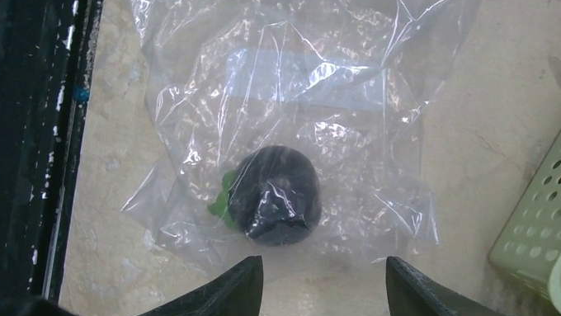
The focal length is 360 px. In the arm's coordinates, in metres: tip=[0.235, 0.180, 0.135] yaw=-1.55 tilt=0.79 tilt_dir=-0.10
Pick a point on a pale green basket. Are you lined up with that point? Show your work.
Pale green basket: pixel (550, 250)
Spot straight below the gripper: (310, 237)
Error right in the image ≈ 0.150 m
Error up in the image ≈ -0.011 m
Image right, in the arm's axes = (cos(yaw), sin(yaw)) = (cos(-1.55), sin(-1.55)) = (0.021, -1.000)
Image up, in the arm's axes = (-sin(yaw), cos(yaw)) = (1.000, 0.021)
Move = error right * image right + error up * image up = 0.150 * (0.021, -1.000) + (-0.011) * (1.000, 0.021) = (-0.008, -0.150) m
Target = tip + move = (0.235, 0.180) + (-0.008, -0.150) = (0.227, 0.030) m
Distance to move = sqrt((-0.008)^2 + (-0.150)^2) = 0.150 m
Lined up (within 0.02 m)? 0.150 >= 0.02, so no
